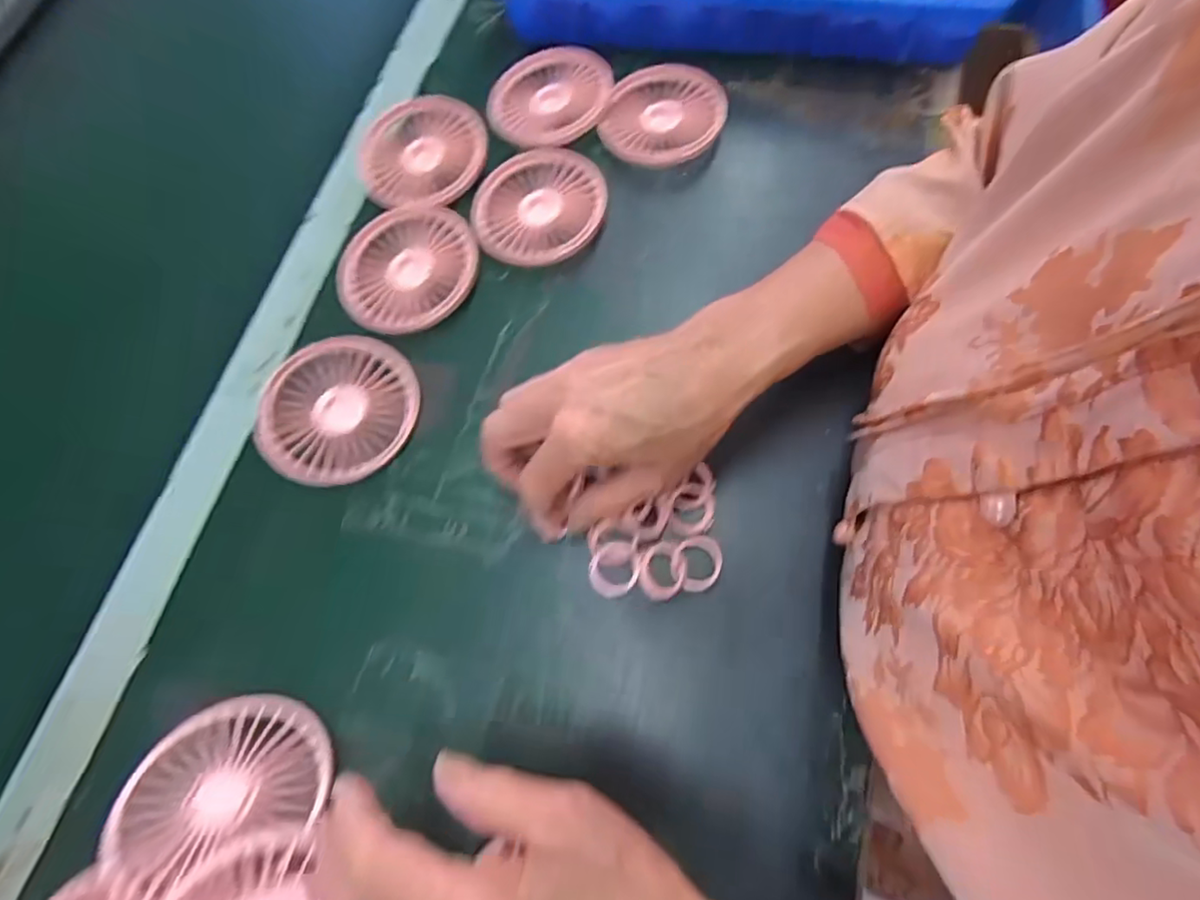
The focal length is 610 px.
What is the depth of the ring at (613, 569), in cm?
34.2
